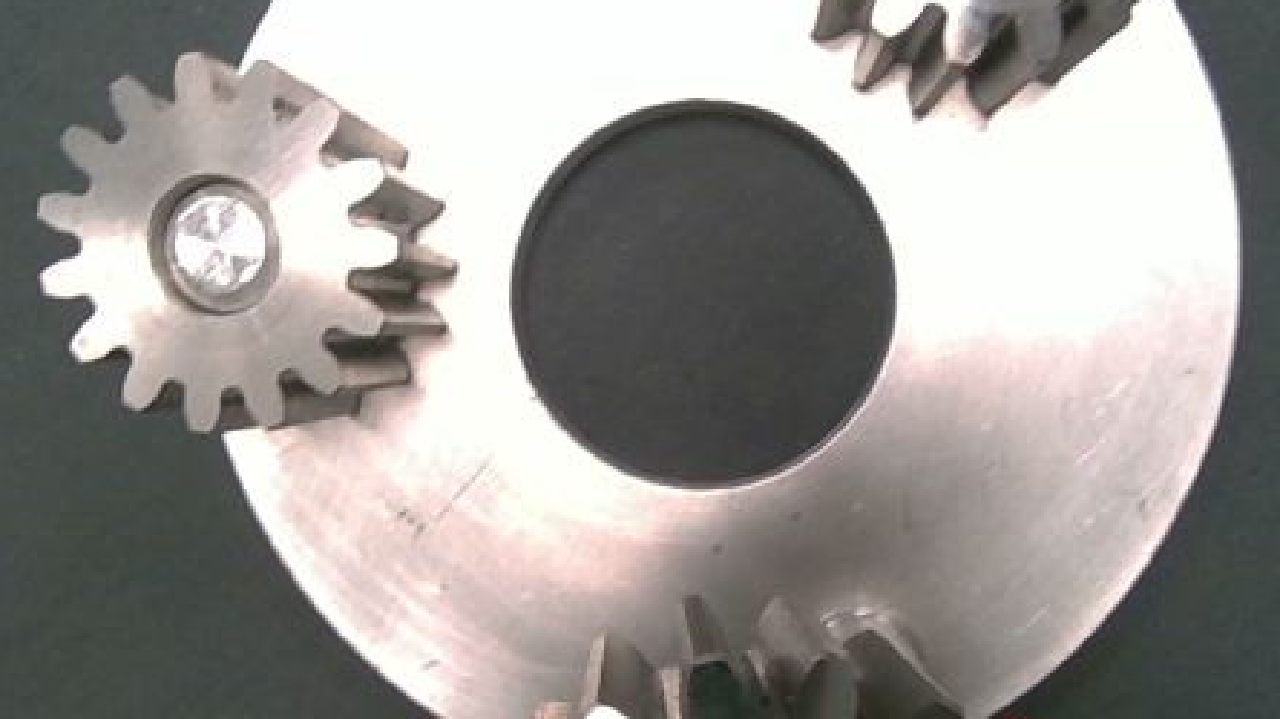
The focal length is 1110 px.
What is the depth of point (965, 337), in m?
0.144
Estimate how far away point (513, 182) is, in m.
0.145
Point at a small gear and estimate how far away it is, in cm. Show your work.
Position in the image: (248, 222)
Opposite edges: (64, 148), (409, 366)
Span in the image = √((409 − 64)² + (366 − 148)²) = 408 px
Actual span ≈ 4.7 cm
Depth = focal length × actual span / span in the image = 1110 × 4.7 / 408 = 12.8 cm
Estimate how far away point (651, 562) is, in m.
0.150
